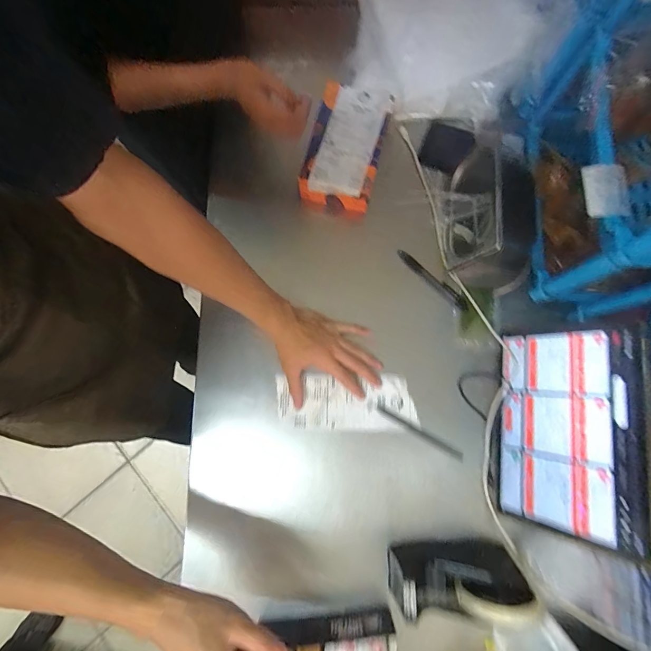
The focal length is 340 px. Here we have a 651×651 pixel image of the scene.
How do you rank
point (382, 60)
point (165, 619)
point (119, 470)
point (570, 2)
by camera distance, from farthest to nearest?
point (119, 470), point (382, 60), point (570, 2), point (165, 619)

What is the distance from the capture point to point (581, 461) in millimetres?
398

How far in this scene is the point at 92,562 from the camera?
13.25 inches

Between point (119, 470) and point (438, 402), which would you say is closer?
point (438, 402)

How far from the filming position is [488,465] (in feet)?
1.616

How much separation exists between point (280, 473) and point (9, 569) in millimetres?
298

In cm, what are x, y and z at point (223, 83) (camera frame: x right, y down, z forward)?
(-12.9, -30.5, 43.3)

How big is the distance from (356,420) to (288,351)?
0.473 ft

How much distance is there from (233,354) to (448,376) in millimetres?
331

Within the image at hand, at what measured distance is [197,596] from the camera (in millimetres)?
341

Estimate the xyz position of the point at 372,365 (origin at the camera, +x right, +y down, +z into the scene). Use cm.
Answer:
(7.0, 5.9, 50.7)

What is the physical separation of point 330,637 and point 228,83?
0.695 m

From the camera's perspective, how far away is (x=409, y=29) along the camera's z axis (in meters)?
0.527

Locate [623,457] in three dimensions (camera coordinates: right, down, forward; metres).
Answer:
(0.320, 0.141, 0.368)

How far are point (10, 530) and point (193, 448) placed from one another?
20.6 cm

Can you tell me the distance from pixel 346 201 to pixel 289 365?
0.266 metres

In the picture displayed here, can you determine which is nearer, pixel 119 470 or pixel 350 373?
pixel 350 373

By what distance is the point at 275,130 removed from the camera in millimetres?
452

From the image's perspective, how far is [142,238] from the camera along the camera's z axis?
30.3 centimetres

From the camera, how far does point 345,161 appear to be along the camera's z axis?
0.507 meters

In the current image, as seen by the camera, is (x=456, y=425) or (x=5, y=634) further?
(x=5, y=634)

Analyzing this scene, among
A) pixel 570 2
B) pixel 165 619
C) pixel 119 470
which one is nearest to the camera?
pixel 165 619

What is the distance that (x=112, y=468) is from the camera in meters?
1.271
